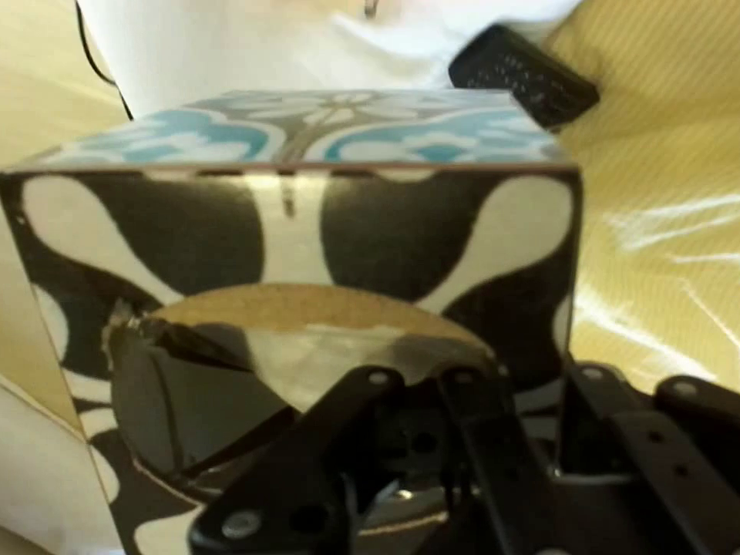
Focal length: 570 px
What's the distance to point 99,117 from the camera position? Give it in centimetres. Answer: About 82.0cm from the camera.
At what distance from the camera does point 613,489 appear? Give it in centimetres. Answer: Estimated at 9.0cm.
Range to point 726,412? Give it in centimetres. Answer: It's 10.6cm away.
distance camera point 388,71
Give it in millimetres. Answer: The depth is 446mm.
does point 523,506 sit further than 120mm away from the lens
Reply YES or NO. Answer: NO
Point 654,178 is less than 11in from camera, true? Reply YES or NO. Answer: NO
